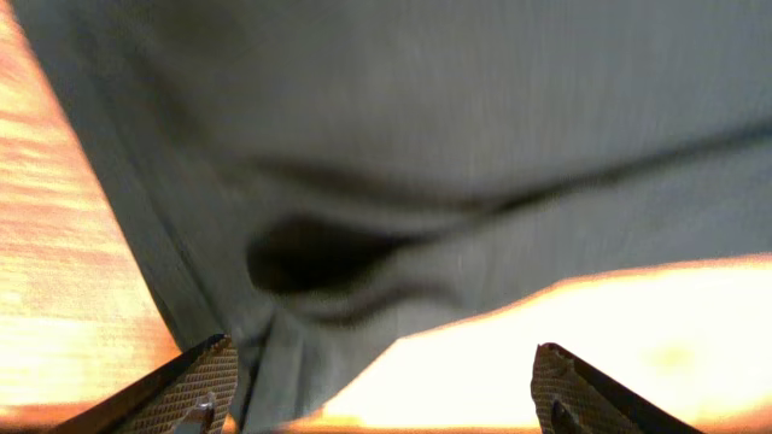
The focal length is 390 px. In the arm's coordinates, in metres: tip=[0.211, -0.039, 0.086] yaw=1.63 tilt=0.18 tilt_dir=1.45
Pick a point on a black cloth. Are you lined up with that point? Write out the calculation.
Black cloth: at (379, 162)
Where the gripper would land: (348, 193)
Gap right in the picture ≈ 0.014 m
Gap up in the picture ≈ 0.014 m
Picture right, in the arm's axes = (cos(yaw), sin(yaw)) = (cos(1.63), sin(1.63)) = (-0.059, 0.998)
Picture up, in the arm's axes = (-sin(yaw), cos(yaw)) = (-0.998, -0.059)
Move = gap right × picture right + gap up × picture up = 0.014 × (-0.059, 0.998) + 0.014 × (-0.998, -0.059) = (-0.015, 0.013) m
New position = tip + move = (0.211, -0.039) + (-0.015, 0.013) = (0.196, -0.026) m
Distance to move = √((-0.015)² + 0.013²) = 0.01985 m
Lined up (within 0.02 m)? 0.01985 < 0.02, so yes
